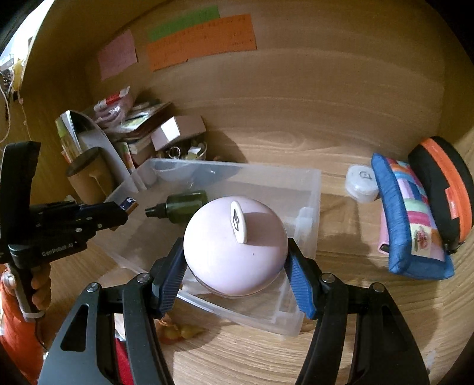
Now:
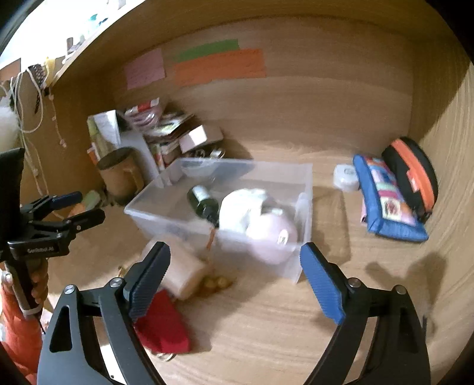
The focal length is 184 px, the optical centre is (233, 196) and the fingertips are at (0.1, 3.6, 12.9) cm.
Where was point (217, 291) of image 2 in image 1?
[181, 341]
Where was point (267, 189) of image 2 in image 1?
[259, 198]
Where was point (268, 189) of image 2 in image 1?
[260, 198]
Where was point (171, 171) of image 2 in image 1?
[142, 174]
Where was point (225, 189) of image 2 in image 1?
[206, 194]
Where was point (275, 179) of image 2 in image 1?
[271, 183]
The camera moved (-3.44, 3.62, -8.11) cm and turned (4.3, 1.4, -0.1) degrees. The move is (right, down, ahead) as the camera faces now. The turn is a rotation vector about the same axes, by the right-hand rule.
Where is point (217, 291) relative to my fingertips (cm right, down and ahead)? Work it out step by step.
Same point in image 1: (181, 341)
Lens distortion: too large to triangulate
Depth: about 20.6 cm
Right of the camera: about -2.0 cm
Down from the camera: about 11.8 cm
From the fingertips = (right, down, depth) - fingertips = (-2.0, 11.8, 20.6) - (0.1, 3.6, 12.9) = (-2.1, 8.2, 7.7) cm
If I closed now, would that point be between the fingertips? no
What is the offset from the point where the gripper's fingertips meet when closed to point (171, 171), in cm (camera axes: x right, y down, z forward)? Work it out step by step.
Same point in image 1: (142, 174)
Lens distortion: too large to triangulate
Depth: about 33.6 cm
Right of the camera: about -11.9 cm
Down from the camera: about -4.8 cm
From the fingertips = (right, down, depth) - fingertips = (-11.9, -4.8, 33.6) - (0.1, 3.6, 12.9) = (-12.0, -8.4, 20.7) cm
If I closed now, would that point be between the fingertips? no
